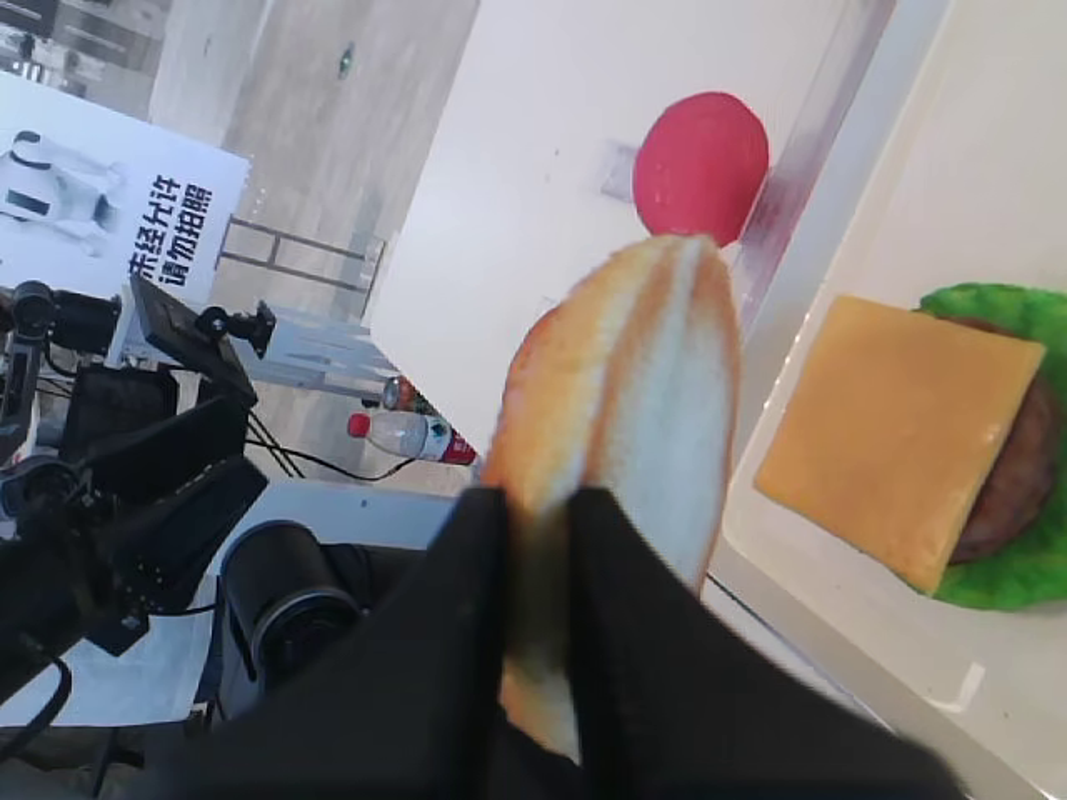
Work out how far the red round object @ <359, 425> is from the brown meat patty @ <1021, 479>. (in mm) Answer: About 957 millimetres
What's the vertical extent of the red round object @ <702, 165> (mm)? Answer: About 77 millimetres
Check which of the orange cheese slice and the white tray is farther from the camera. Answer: The white tray
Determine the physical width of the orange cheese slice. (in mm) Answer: About 81 millimetres
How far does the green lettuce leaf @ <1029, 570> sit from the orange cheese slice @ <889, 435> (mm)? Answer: About 62 millimetres
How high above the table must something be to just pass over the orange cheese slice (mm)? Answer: About 50 millimetres
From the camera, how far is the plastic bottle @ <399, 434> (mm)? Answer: About 1163 millimetres
